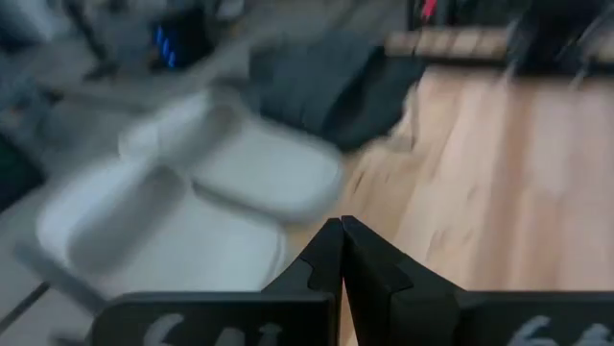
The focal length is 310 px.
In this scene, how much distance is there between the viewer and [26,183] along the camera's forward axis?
2.096 meters

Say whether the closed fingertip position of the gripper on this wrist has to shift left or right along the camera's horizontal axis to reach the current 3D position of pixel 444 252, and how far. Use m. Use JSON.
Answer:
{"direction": "right", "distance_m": 0.150}

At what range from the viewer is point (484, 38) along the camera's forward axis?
0.716 m

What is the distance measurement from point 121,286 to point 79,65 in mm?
4775

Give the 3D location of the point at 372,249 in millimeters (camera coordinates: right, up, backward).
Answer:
(16, -18, -78)

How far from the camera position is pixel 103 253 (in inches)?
7.88

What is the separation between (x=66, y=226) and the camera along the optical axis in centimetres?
21.6

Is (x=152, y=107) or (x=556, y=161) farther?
(x=152, y=107)

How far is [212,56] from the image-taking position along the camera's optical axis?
329.6 centimetres

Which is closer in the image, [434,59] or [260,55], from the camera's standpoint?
[260,55]

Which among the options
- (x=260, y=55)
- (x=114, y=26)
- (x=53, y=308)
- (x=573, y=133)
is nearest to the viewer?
(x=260, y=55)

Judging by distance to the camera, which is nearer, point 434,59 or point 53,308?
point 434,59

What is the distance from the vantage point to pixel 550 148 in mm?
453

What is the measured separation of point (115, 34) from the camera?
2.789 metres

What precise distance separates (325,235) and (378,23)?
11.398 ft

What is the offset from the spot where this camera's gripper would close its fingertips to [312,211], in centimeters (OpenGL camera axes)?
(-0.9, -0.7, -11.8)

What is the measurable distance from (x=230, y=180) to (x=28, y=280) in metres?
1.992

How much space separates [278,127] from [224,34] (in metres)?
3.917

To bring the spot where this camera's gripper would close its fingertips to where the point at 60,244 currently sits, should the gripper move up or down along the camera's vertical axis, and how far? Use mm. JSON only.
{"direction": "down", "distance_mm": 27}

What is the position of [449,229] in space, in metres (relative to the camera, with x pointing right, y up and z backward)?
(0.175, -0.067, -0.389)

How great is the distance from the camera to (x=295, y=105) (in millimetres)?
292

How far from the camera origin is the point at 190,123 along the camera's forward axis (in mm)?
275

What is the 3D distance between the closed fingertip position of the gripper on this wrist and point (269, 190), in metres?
0.139

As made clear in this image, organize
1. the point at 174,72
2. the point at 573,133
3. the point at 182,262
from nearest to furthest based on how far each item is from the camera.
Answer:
1. the point at 182,262
2. the point at 573,133
3. the point at 174,72

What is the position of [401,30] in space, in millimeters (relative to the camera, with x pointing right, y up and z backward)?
(856, 1365, -2899)

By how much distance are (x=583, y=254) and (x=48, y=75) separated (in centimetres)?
510.7

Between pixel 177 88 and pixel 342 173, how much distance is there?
3033mm
